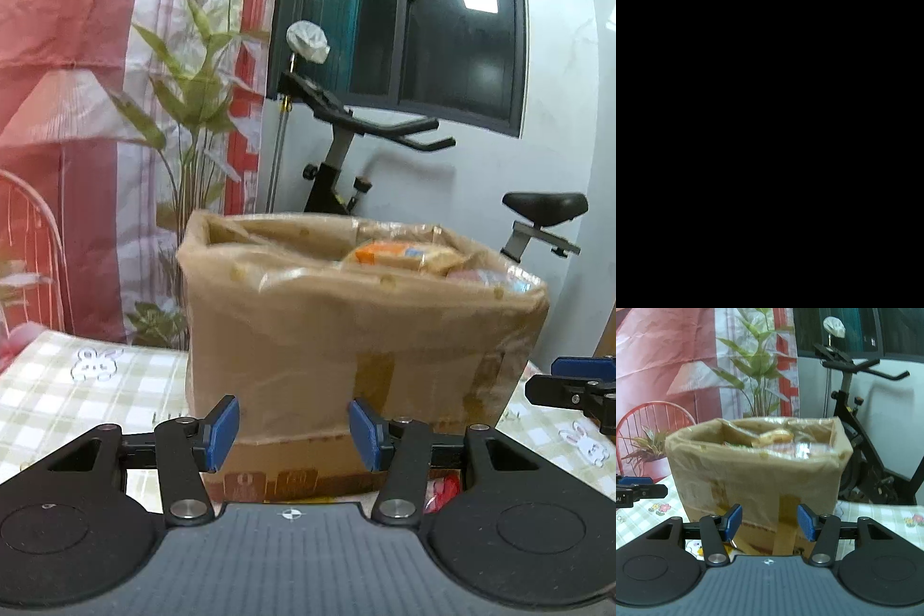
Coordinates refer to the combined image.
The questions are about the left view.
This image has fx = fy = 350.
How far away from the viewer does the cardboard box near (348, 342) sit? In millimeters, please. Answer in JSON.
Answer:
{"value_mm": 223}
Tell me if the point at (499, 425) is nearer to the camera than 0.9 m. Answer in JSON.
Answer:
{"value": true}
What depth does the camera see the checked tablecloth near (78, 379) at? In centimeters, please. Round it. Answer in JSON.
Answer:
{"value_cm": 40}
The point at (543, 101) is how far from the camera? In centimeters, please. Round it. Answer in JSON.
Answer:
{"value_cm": 82}
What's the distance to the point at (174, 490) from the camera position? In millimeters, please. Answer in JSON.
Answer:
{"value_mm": 63}
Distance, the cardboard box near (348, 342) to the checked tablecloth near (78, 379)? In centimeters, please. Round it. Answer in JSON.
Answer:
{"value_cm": 39}
